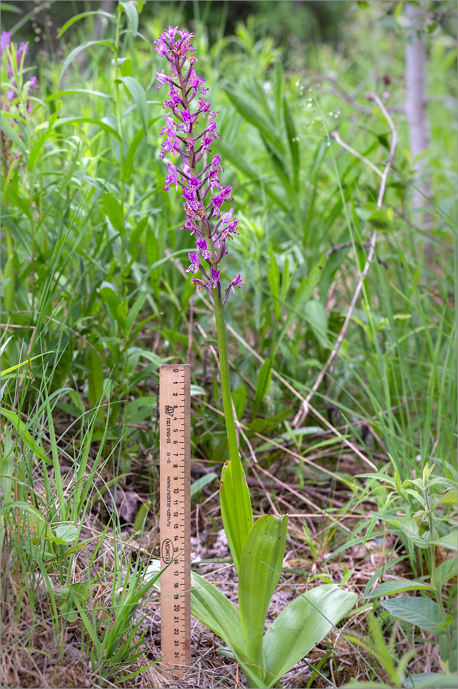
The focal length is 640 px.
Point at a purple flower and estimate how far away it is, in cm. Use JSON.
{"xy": [194, 159], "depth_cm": 52.1}
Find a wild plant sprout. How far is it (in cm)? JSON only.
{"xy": [234, 489], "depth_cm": 54.1}
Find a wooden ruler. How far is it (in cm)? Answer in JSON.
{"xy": [175, 518], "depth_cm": 57.5}
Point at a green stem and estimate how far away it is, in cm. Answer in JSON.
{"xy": [221, 343], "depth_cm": 53.1}
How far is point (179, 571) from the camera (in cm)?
56.8
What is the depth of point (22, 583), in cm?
49.6
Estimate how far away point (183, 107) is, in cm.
52.0
